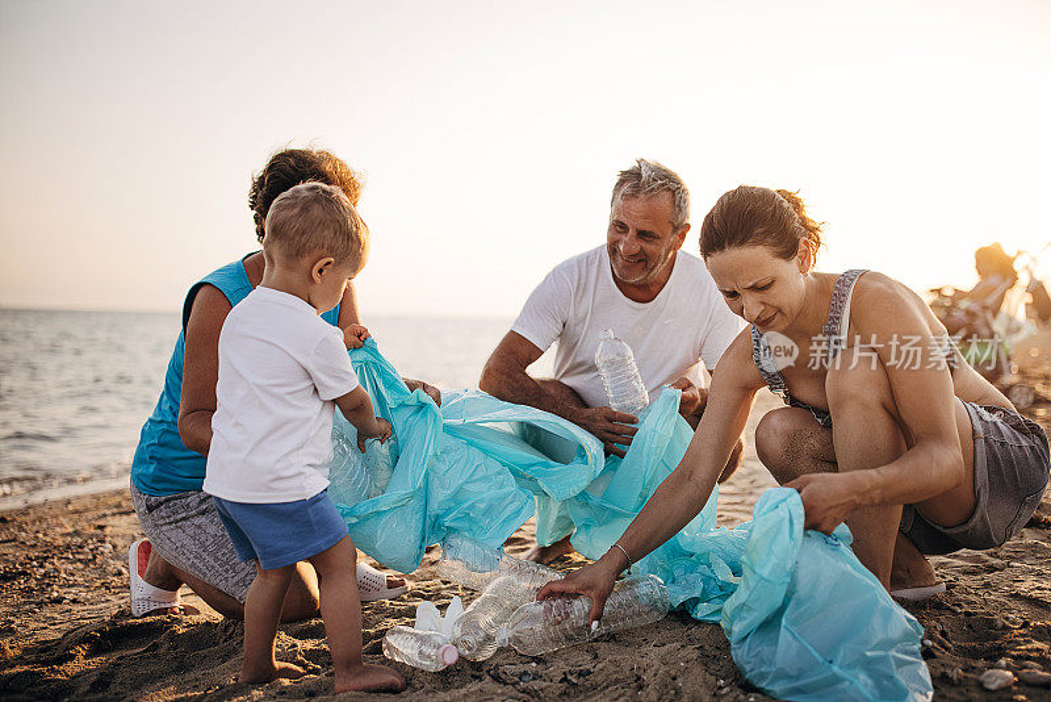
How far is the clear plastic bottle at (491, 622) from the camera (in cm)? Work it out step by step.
Edge pixels: (515, 577), (461, 657)
Real size ≈ 32.9 cm
Apparent size = √((515 − 461)² + (657 − 577)²) = 97 px
Focal length ≈ 740 px
Depth = focal length × real size / apparent size = 740 × 32.9 / 97 = 251.0 cm
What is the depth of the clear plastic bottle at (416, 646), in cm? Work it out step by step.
Edge pixels: (384, 637), (458, 658)
Real size ≈ 23.8 cm
Apparent size = √((458 − 384)² + (658 − 637)²) = 77 px
Depth = focal length × real size / apparent size = 740 × 23.8 / 77 = 228.7 cm
